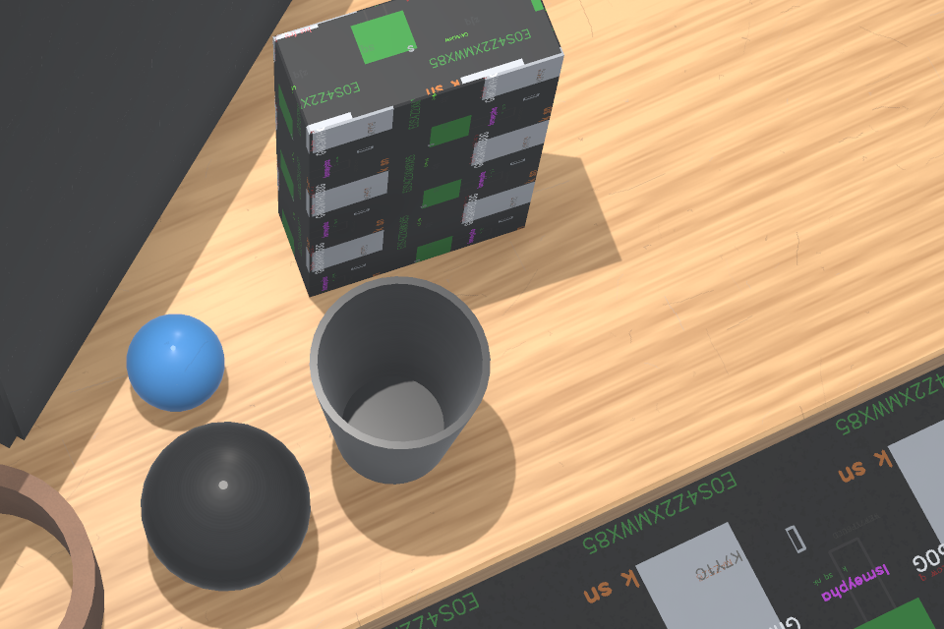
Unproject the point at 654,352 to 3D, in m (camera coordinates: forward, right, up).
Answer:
(1.082, 0.076, -0.016)

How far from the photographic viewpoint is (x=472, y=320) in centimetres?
98.5

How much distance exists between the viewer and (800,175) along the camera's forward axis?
1.111 m

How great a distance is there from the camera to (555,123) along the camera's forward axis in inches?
43.79

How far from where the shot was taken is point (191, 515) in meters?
0.984

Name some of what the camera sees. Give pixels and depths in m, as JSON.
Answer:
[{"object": "cup", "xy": [398, 374], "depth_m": 1.066}, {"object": "ball", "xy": [225, 506], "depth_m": 0.983}]

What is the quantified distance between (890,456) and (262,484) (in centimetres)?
85.4

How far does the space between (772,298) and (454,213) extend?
0.146m

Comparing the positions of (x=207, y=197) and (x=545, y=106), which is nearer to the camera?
(x=545, y=106)

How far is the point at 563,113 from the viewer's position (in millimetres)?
1114

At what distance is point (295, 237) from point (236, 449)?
10.7 centimetres

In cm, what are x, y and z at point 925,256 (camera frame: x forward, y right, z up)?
(110.3, 19.4, 2.5)

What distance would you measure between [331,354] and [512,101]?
129 mm

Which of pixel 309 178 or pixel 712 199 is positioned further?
pixel 712 199

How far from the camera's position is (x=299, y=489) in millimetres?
1004

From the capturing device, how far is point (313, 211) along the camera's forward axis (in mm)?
984

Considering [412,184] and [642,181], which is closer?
[412,184]

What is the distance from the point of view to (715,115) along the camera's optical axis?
1118 millimetres
